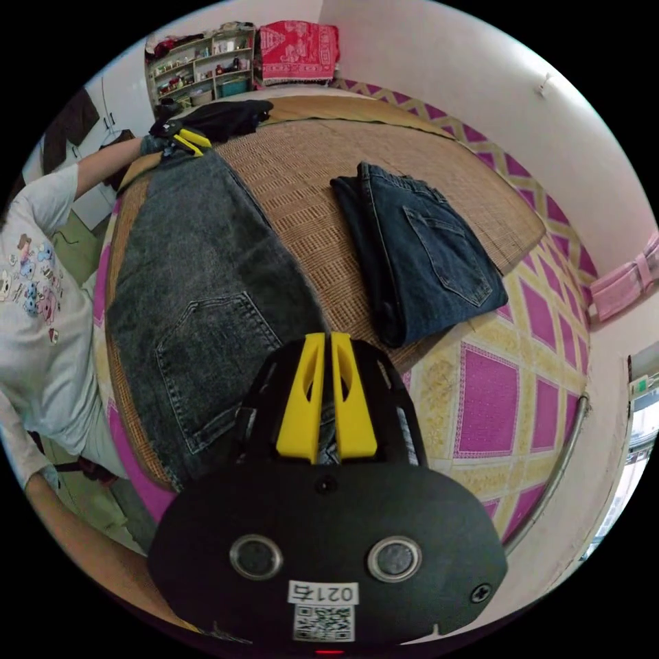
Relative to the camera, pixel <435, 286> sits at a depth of 25.1 centimetres.
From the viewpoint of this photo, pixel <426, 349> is 28.4 centimetres away.
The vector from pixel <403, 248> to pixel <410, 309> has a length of 10.0 centimetres.
